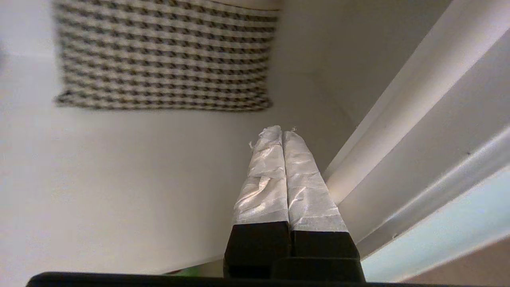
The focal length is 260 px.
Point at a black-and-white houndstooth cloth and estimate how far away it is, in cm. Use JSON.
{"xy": [167, 56], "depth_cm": 56.3}
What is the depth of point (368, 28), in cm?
68.3
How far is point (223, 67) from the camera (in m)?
0.61
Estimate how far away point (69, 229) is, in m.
0.37
